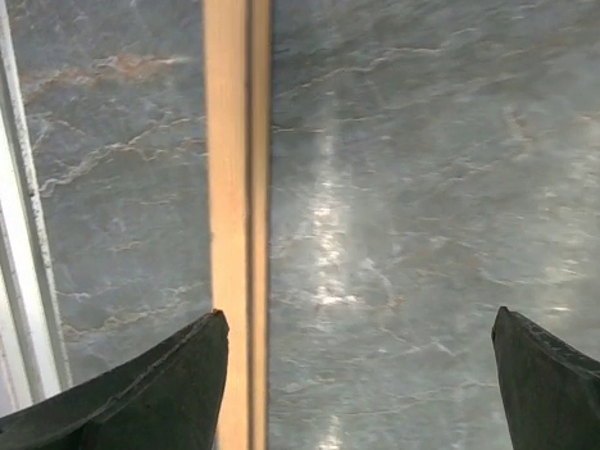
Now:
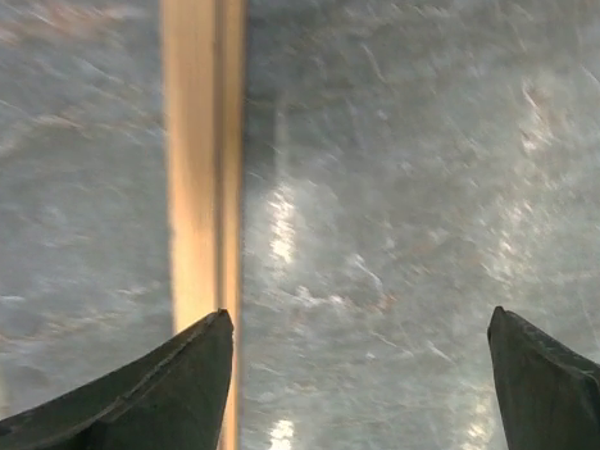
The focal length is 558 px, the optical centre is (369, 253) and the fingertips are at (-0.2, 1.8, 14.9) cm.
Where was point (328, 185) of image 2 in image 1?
[342, 197]
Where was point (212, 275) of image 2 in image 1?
[244, 275]
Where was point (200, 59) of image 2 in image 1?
[234, 95]
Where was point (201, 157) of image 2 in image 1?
[235, 174]
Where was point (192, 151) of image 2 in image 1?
[228, 170]
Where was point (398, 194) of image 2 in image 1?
[401, 205]
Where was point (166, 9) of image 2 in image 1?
[207, 56]
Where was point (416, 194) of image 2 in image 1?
[417, 205]
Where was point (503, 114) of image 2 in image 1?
[489, 135]
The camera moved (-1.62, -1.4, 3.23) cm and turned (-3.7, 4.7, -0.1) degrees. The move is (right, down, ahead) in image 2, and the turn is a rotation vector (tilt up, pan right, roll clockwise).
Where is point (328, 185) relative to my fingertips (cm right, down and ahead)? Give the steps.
Same point in image 1: (342, 197)
Lens distortion: small
With the camera's turn undone = (342, 197) rotated by (3.7, -4.7, 0.1) degrees = (296, 160)
Disparity in x = 296 - 328 = -32 px
Pixels from centre = 296 - 369 = -73 px
Depth = (focal length * move right - pixels from centre * move ahead) / disparity = (558 * (-1.62) - (-73) * 3.23) / (-32) = (-903.96 - (-235.79)) / (-32) = -668.17 / (-32) = 20.9 cm
Right of the camera = (x - centre x) * depth / focal length = (328 - 369) * 20.9 / 558 = -1.5 cm
Down from the camera = (y - centre y) * depth / focal length = (185 - 253) * 20.9 / 558 = -2.5 cm
From the fingertips = (right, down, depth) - fingertips = (-1.5, -2.5, 20.9) - (-0.2, 1.8, 14.9) = (-1.3, -4.3, 6.0) cm
Between the fingers? no
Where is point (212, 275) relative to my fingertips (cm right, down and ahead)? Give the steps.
Same point in image 1: (244, 275)
Lens distortion: small
With the camera's turn undone = (244, 275) rotated by (3.7, -4.7, 0.1) degrees = (195, 239)
Disparity in y = 239 - 275 = -36 px
Pixels from centre = 239 - 253 = -14 px
Depth = (focal length * move down - pixels from centre * move ahead) / disparity = (558 * (-1.4) - (-14) * 3.23) / (-36) = (-781.2 - (-45.22)) / (-36) = -735.98 / (-36) = 20.4 cm
Right of the camera = (x - centre x) * depth / focal length = (212 - 369) * 20.4 / 558 = -5.7 cm
Down from the camera = (y - centre y) * depth / focal length = (275 - 253) * 20.4 / 558 = 0.8 cm
From the fingertips = (right, down, depth) - fingertips = (-5.7, 0.8, 20.4) - (-0.2, 1.8, 14.9) = (-5.5, -1.0, 5.5) cm
Between the fingers? no
